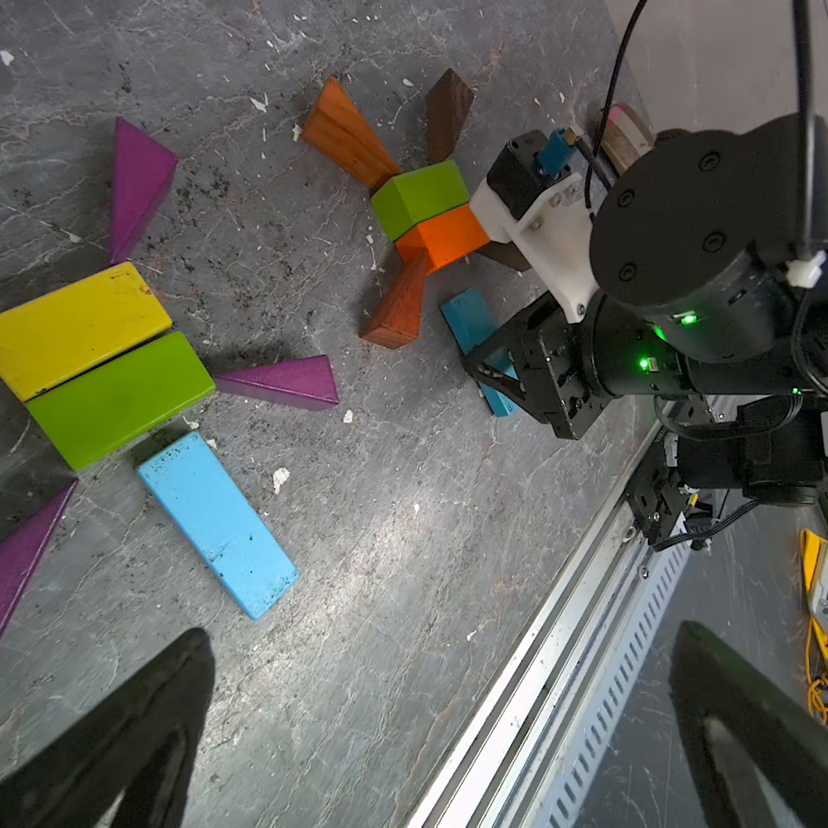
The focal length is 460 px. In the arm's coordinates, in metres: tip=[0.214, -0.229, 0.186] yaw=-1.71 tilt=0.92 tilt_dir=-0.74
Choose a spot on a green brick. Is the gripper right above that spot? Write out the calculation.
Green brick: at (106, 406)
Going straight down, the gripper lands at: (245, 582)
Offset right in the picture ≈ -0.064 m
Offset up in the picture ≈ 0.068 m
Picture right, in the arm's axes = (cos(yaw), sin(yaw)) = (cos(-1.71), sin(-1.71)) = (-0.139, -0.990)
Picture up, in the arm's axes = (-sin(yaw), cos(yaw)) = (0.990, -0.139)
Move = offset right · picture right + offset up · picture up = -0.064 · (-0.139, -0.990) + 0.068 · (0.990, -0.139) = (0.076, 0.054) m
Goal = tip + move = (0.214, -0.229) + (0.076, 0.054) = (0.290, -0.175) m
Length of the move = √(0.076² + 0.054²) = 0.093 m
Lined up (within 0.02 m)? 0.093 ≥ 0.02, so no
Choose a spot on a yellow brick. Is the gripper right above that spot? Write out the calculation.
Yellow brick: at (46, 340)
Going straight down, the gripper lands at: (245, 582)
Offset right in the picture ≈ -0.085 m
Offset up in the picture ≈ 0.089 m
Picture right, in the arm's axes = (cos(yaw), sin(yaw)) = (cos(-1.71), sin(-1.71)) = (-0.139, -0.990)
Picture up, in the arm's axes = (-sin(yaw), cos(yaw)) = (0.990, -0.139)
Move = offset right · picture right + offset up · picture up = -0.085 · (-0.139, -0.990) + 0.089 · (0.990, -0.139) = (0.100, 0.072) m
Goal = tip + move = (0.214, -0.229) + (0.100, 0.072) = (0.314, -0.157) m
Length of the move = √(0.100² + 0.072²) = 0.123 m
Lined up (within 0.02 m)? 0.123 ≥ 0.02, so no
